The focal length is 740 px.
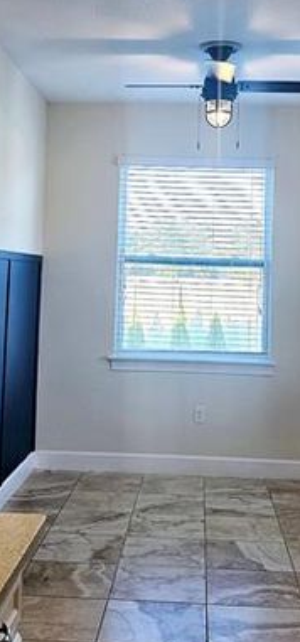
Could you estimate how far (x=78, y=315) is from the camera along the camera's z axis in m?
5.52

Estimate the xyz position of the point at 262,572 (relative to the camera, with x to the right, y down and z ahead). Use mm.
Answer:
(552, 1218, 3850)

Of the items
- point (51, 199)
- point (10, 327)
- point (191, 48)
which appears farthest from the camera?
point (51, 199)

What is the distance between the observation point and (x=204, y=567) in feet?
12.8

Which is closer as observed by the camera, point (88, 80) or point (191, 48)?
point (191, 48)

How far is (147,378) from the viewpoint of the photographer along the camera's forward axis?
550 cm

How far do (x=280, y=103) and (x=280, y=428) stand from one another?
2347 millimetres

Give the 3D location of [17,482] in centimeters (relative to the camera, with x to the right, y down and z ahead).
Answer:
(-86, 104, 507)

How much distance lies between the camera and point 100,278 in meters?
5.48

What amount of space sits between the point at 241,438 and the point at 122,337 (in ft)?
3.70

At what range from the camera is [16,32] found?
365cm

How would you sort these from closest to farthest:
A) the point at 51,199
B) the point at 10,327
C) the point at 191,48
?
the point at 191,48 → the point at 10,327 → the point at 51,199

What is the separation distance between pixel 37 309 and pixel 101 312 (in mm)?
465

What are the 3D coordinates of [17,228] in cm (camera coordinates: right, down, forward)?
(-83, -59, 467)

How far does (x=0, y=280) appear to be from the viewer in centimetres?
428

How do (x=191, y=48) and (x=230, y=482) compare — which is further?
(x=230, y=482)

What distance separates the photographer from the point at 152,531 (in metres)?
4.37

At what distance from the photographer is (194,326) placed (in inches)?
217

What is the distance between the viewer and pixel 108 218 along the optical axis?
17.9 ft

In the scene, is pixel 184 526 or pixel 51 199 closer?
pixel 184 526

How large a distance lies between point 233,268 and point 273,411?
107 centimetres

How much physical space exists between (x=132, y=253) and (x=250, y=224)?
895 mm

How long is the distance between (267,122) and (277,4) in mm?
2272
